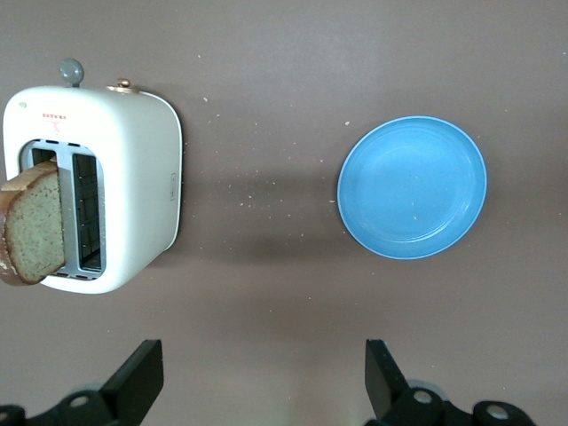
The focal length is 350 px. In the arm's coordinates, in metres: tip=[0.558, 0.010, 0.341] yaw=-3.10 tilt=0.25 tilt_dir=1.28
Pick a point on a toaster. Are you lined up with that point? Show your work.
Toaster: pixel (124, 194)
Going straight down, the gripper lands at: (299, 182)
Offset right in the image ~ -0.172 m
Offset up in the image ~ 0.023 m, ignoring height (the point only appears below the landing spot because of the viewpoint)
Image right, in the arm's axes = (cos(yaw), sin(yaw)) = (cos(-3.10), sin(-3.10)) = (-0.999, -0.042)
Image up, in the arm's axes = (-sin(yaw), cos(yaw)) = (0.042, -0.999)
Move = offset right * image right + offset up * image up = -0.172 * (-0.999, -0.042) + 0.023 * (0.042, -0.999) = (0.173, -0.016) m
New position = tip + move = (0.558, 0.010) + (0.173, -0.016) = (0.731, -0.006) m
Length of the move = sqrt(0.173**2 + (-0.016)**2) = 0.174 m
Lined up (within 0.02 m)? 0.174 >= 0.02, so no
